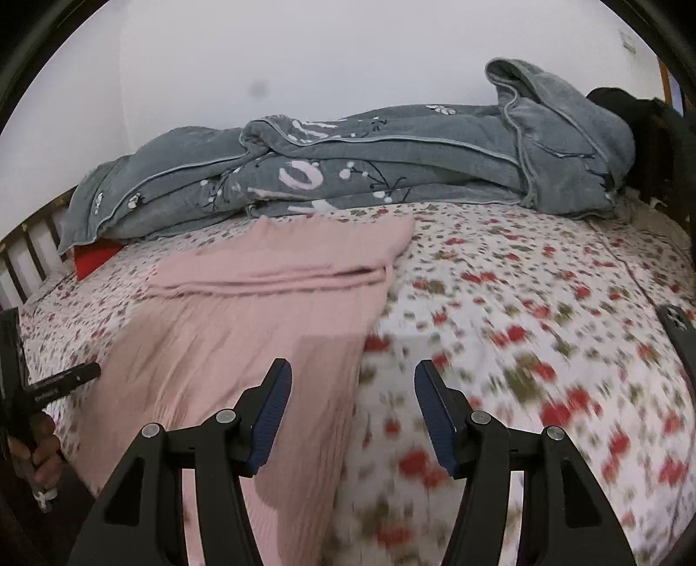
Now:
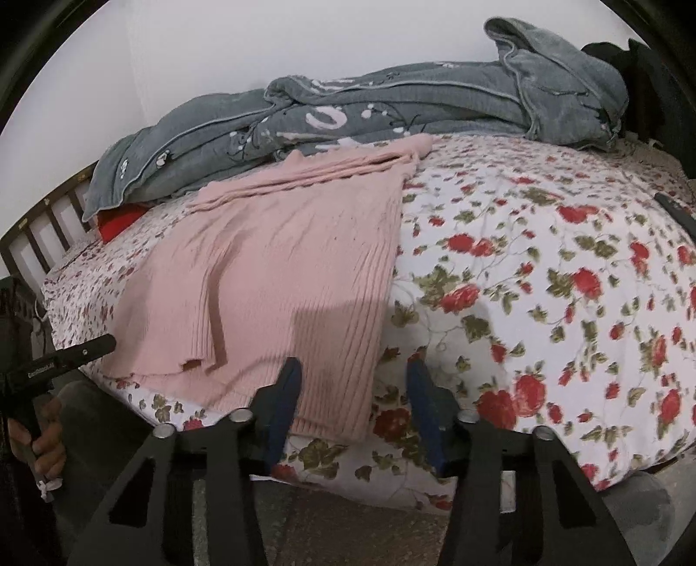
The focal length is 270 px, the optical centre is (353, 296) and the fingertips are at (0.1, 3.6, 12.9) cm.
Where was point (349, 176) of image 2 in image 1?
[310, 290]
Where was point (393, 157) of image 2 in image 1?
[362, 270]
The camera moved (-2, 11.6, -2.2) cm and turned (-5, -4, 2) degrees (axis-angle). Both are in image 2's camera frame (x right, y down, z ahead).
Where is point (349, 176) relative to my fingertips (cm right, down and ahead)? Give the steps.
Match in image 1: (310, 290)
Lens distortion: too large to triangulate
Depth: about 30.3 cm
Right of the camera: about -0.5 cm
Down from the camera: about -14.5 cm
From the fingertips = (right, down, depth) - fingertips = (-0.5, -14.5, 30.3) - (0.1, 3.6, 12.9) = (-0.6, -18.1, 17.4) cm
Would closing now pinch that exact spot? no
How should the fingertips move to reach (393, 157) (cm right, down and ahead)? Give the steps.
Match in image 1: (362, 270)
Lens distortion: too large to triangulate
Depth: about 29.5 cm
Right of the camera: about 4.8 cm
Down from the camera: about -17.0 cm
From the fingertips = (right, down, depth) - fingertips = (4.8, -17.0, 29.5) - (0.1, 3.6, 12.9) = (4.7, -20.6, 16.6) cm
Would closing now pinch that exact spot? no
